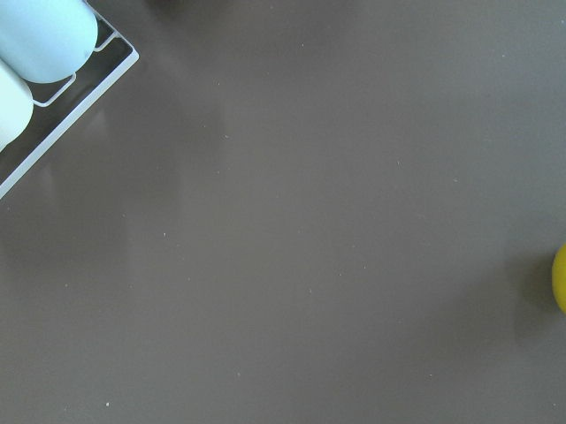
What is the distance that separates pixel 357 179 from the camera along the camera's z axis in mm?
399

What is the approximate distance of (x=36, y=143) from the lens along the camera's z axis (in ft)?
1.26

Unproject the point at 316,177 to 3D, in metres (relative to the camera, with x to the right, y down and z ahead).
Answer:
(0.032, -0.036, 0.398)

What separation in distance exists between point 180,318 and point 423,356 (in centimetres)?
23.2

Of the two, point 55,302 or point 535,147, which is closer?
point 55,302

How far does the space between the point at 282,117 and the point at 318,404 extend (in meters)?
0.28

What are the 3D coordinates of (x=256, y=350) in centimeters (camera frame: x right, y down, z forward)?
(-2.5, 12.8, 38.6)

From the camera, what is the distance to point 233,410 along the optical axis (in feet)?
1.25

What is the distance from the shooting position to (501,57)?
0.41m

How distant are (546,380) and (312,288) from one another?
0.24 meters

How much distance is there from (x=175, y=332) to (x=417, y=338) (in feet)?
0.75

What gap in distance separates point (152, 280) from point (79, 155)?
0.14 meters

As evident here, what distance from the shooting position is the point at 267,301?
38.9 centimetres

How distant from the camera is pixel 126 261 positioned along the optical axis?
0.39 metres

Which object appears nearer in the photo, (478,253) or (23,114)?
(23,114)

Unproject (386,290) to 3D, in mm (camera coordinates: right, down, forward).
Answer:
(98, 73, 394)

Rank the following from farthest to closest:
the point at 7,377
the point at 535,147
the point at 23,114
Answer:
the point at 535,147
the point at 7,377
the point at 23,114

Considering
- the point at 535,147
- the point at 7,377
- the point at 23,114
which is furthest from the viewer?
the point at 535,147

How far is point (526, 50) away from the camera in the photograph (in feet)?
1.36

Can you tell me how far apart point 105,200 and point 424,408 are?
0.36m

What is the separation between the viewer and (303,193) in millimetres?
397

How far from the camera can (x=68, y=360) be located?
379 millimetres

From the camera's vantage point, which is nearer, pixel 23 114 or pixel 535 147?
pixel 23 114
